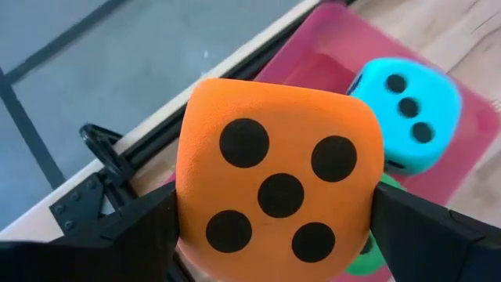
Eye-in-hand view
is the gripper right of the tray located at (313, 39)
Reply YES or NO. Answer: NO
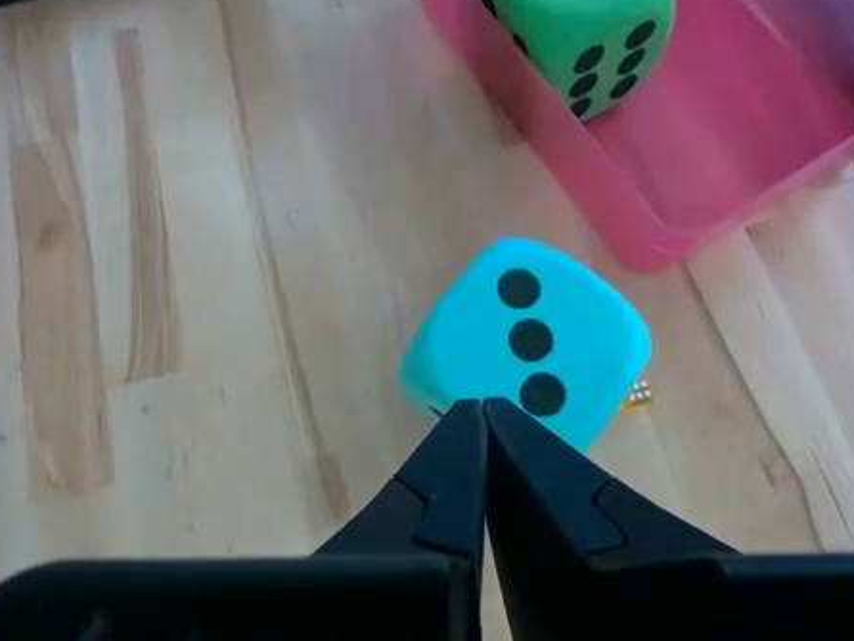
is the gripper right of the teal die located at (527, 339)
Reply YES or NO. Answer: NO
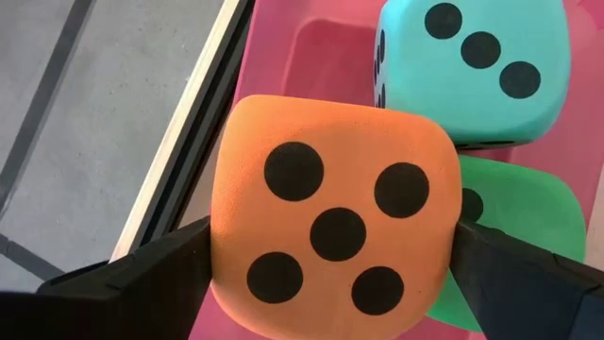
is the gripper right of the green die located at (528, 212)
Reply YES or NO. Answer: NO
